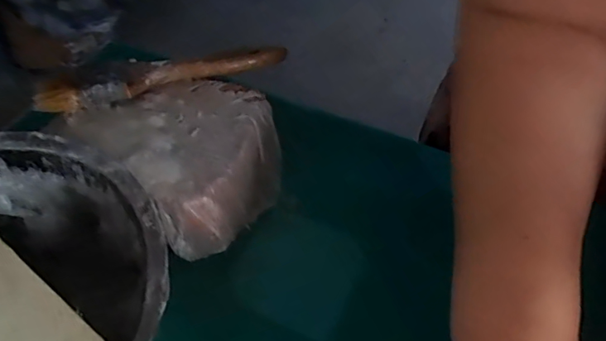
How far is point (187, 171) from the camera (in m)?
0.326
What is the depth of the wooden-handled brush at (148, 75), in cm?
36.2
